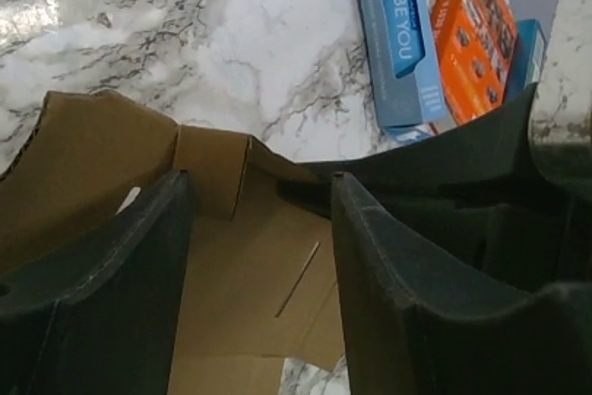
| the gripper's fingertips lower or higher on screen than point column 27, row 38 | lower |
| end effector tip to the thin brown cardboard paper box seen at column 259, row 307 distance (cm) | 11.2 |
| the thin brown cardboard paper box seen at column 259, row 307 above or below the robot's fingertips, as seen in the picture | below |
